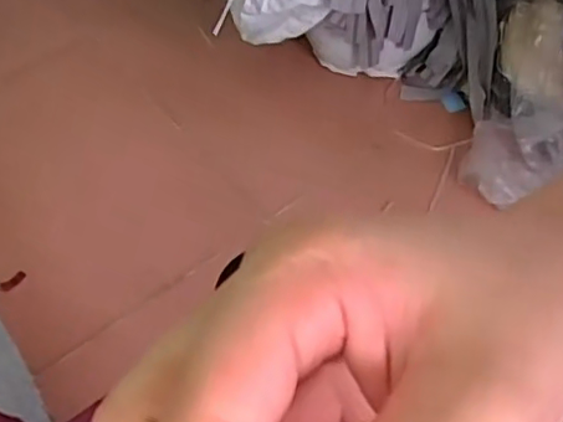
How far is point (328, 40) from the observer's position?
1229 mm

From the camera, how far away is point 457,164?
118.7 cm

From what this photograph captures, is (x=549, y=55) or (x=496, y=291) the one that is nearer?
(x=496, y=291)

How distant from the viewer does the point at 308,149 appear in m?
1.324

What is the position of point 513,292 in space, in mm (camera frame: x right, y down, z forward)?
(52, 18, 155)

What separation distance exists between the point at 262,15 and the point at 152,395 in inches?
41.02

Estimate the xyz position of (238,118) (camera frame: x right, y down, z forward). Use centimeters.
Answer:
(-8.1, -17.3, 128.8)

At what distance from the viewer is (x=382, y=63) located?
1241 mm

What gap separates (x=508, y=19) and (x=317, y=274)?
45.63 inches

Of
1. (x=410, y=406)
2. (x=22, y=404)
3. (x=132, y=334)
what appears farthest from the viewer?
(x=132, y=334)

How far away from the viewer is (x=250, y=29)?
1.167 metres

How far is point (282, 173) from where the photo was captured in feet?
4.320

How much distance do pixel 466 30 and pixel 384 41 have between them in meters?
0.151

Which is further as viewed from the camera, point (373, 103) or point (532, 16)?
point (373, 103)

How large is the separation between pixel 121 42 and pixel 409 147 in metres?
0.586

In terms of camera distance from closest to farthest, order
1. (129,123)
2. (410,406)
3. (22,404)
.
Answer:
1. (410,406)
2. (22,404)
3. (129,123)

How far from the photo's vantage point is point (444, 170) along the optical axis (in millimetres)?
1188

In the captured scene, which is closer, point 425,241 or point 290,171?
point 425,241

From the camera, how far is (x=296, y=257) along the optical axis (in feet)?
0.495

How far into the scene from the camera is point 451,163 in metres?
1.189

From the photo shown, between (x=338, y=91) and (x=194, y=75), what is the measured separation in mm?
272

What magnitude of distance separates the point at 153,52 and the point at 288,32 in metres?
0.290

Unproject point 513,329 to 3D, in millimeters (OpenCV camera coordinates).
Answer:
(50, 26, 148)
